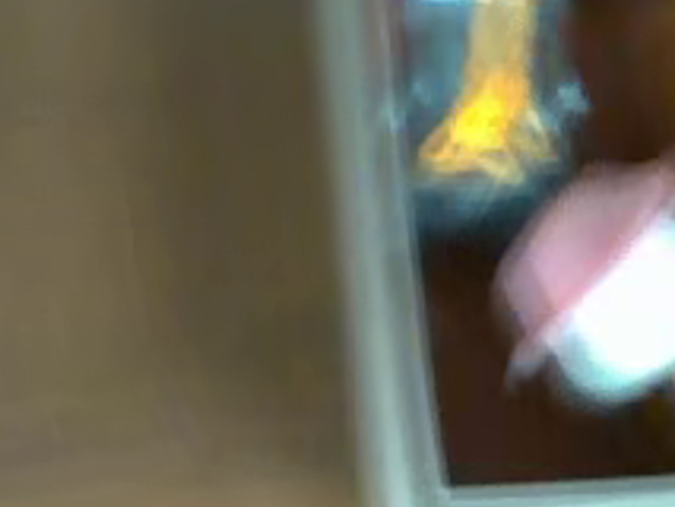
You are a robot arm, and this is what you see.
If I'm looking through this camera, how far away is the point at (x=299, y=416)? 0.323 metres
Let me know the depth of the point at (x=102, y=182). 0.349 metres
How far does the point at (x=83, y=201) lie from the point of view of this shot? 0.347 metres
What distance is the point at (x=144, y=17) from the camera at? 0.374 metres
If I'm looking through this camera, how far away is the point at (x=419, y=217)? 0.281 metres
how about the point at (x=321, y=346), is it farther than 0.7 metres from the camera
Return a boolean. false
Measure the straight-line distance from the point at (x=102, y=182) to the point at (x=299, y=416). 0.104 metres
